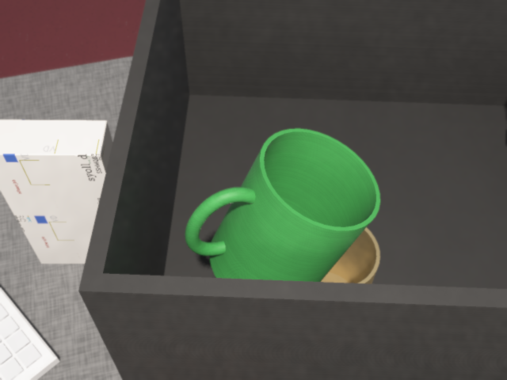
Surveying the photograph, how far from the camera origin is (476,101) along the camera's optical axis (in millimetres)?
760

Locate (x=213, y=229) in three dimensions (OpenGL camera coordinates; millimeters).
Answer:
(-43, -42, -649)

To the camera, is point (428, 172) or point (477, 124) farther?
point (477, 124)

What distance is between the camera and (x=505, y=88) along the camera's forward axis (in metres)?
0.740

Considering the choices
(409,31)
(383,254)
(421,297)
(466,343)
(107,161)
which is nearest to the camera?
(421,297)

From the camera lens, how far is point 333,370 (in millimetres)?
459

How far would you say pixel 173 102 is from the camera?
638 mm

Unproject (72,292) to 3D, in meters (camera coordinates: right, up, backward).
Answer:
(-0.183, -0.104, -0.607)

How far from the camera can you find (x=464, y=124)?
0.744 metres

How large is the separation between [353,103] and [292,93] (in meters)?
0.079

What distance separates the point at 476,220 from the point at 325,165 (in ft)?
0.928

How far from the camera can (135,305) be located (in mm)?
379

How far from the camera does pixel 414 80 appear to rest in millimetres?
735

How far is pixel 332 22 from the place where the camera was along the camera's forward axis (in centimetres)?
67.0

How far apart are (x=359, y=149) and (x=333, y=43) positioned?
0.421 feet

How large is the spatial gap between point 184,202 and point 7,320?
0.708ft

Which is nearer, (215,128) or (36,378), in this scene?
(36,378)
